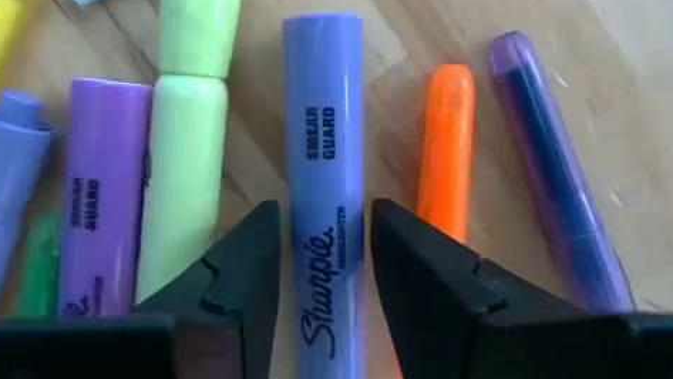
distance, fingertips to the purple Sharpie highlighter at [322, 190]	0.015 m.
